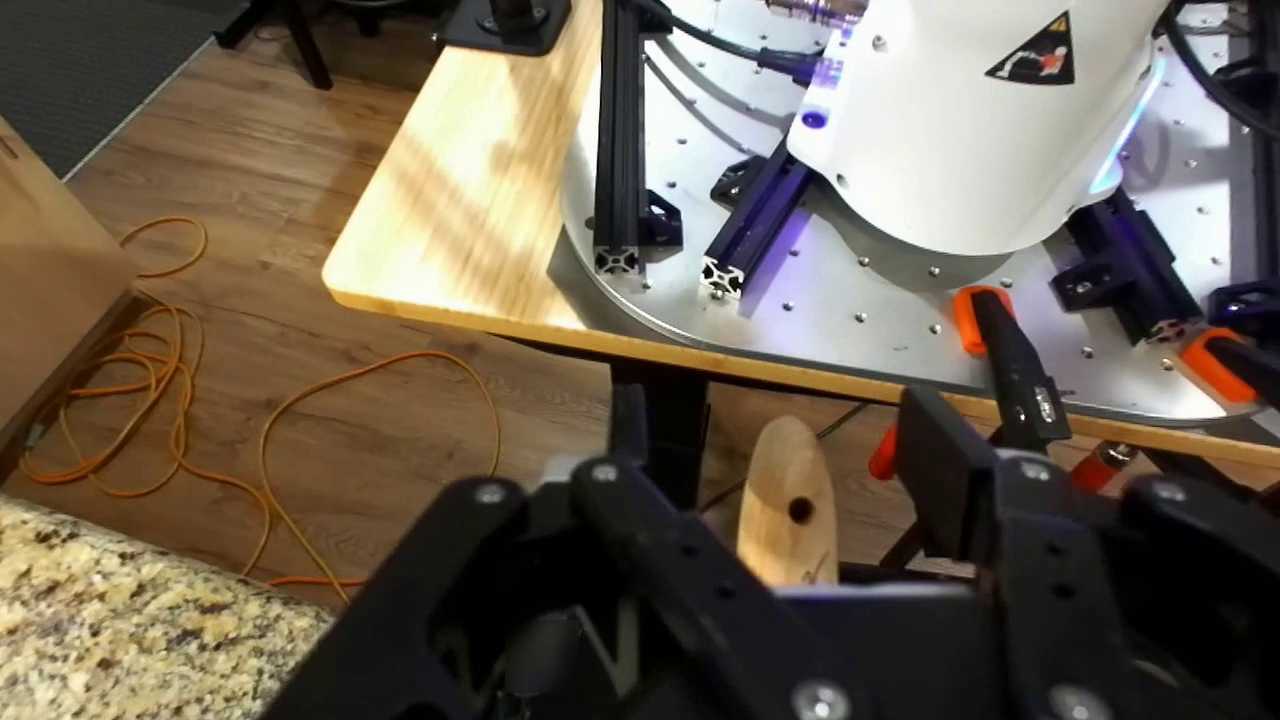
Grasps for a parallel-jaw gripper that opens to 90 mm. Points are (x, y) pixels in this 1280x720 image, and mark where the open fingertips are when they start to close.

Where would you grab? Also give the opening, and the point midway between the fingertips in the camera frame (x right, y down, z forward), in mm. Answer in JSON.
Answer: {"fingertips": [[952, 419], [1083, 424]], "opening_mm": 63, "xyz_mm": [183, 30, 360]}

